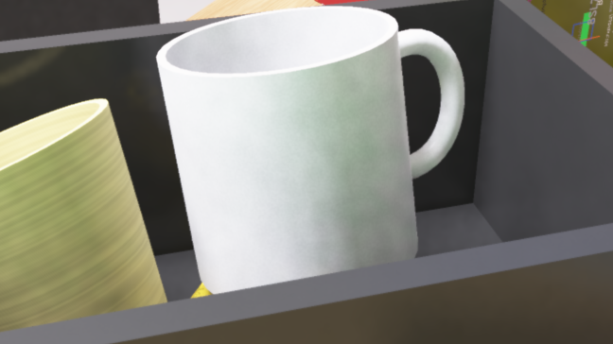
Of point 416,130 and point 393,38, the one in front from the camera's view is point 393,38.
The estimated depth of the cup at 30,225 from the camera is 0.300 metres.
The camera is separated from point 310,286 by 0.252 metres.
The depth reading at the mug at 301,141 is 0.311 metres.
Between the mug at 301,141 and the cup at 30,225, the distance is 0.093 metres.
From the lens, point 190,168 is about 0.334 metres away.
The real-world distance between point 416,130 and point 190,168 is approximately 0.158 metres.
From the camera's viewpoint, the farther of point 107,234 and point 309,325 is point 107,234.
